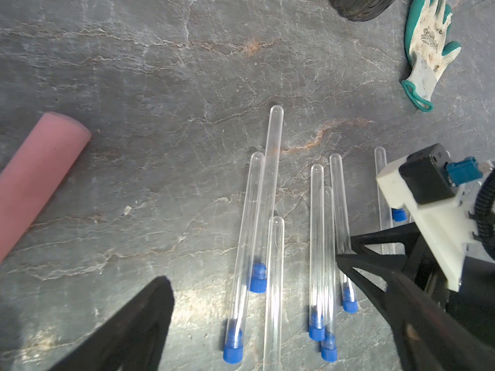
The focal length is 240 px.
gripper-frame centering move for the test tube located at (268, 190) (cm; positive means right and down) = -1, 4
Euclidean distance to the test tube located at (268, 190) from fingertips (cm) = 13
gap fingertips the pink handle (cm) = 15
